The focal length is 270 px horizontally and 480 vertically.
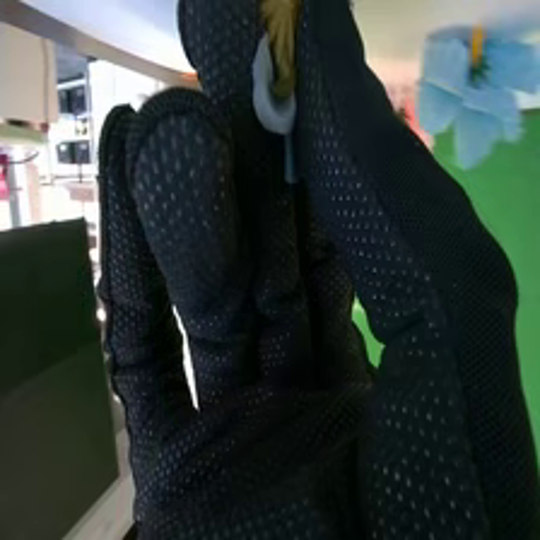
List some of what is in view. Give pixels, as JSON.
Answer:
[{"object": "white flower", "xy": [273, 102]}]

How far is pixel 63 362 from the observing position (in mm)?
565

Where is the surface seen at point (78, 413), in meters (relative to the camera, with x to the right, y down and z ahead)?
(-0.426, 0.179, 0.592)

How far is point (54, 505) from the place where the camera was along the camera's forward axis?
0.530 m

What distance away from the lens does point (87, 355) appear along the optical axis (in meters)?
0.626

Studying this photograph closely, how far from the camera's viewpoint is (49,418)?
527mm

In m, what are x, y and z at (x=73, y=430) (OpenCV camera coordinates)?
(-0.426, 0.196, 0.578)

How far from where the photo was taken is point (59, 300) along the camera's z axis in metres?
0.565

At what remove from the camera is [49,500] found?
0.522 meters

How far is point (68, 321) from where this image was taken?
583 millimetres

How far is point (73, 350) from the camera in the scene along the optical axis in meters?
0.589
